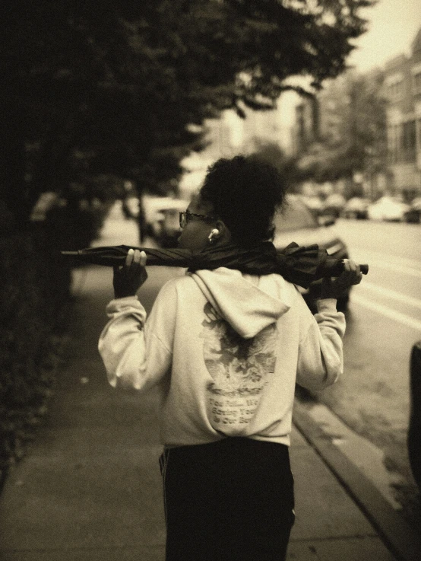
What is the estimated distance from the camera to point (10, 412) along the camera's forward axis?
17.0 ft

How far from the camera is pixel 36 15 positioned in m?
5.15

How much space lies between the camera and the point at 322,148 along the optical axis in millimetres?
64375

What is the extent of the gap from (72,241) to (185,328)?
11.2m

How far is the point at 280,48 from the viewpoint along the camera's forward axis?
8.67m

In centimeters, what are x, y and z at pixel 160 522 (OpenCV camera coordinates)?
(-28, 135, 407)

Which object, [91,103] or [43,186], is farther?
[43,186]

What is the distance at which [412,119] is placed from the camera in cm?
5478

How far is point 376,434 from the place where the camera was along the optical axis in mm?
6086

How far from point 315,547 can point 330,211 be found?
156 ft

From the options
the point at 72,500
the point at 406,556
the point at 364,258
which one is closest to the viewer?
the point at 406,556

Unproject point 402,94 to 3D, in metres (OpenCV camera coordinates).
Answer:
(14.84, -14.34, 56.50)

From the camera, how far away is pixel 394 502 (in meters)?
4.56

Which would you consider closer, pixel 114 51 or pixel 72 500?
pixel 72 500

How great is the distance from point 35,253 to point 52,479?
119 inches

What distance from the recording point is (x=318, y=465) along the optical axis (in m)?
5.02

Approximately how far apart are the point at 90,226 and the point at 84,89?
14231mm

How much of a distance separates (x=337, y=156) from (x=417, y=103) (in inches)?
359

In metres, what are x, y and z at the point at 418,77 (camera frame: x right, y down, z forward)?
(15.19, -14.83, 53.38)

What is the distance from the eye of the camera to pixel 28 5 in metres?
5.02

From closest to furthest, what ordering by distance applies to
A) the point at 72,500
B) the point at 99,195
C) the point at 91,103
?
the point at 72,500, the point at 91,103, the point at 99,195

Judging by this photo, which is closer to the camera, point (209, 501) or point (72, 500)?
point (209, 501)

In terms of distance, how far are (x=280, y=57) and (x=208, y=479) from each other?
7553mm
